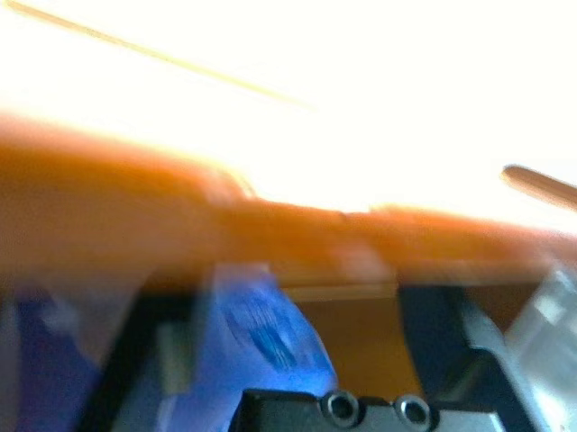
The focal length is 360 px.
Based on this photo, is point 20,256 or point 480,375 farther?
point 20,256

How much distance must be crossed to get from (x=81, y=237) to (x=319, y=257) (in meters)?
0.08

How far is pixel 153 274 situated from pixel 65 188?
51 mm

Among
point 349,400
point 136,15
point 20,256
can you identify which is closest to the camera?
point 349,400

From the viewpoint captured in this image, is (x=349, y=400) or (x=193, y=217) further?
(x=193, y=217)

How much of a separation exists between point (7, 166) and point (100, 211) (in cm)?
3.3

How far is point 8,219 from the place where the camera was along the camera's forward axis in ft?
0.35

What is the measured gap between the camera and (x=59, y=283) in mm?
108

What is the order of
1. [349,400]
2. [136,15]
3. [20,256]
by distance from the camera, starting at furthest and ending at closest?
[136,15] > [20,256] > [349,400]

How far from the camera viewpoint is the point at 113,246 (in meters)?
0.11

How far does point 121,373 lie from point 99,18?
0.14m

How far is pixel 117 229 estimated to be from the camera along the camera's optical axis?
0.12 m

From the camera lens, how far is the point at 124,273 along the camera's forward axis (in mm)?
102

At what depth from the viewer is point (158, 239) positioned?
11.6cm

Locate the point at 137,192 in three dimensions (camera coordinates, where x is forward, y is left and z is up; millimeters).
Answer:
(128, 55, 9)

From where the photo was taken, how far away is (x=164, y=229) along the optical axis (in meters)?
0.12

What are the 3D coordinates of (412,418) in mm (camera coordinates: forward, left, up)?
(64, -23, -37)

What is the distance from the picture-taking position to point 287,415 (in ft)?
0.20

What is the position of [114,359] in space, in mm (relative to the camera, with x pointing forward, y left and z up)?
(71, 35, -29)

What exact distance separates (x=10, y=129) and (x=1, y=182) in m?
0.02

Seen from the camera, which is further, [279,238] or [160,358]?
[279,238]

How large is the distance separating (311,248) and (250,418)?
0.08 m

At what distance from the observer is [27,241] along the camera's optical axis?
10.7 cm
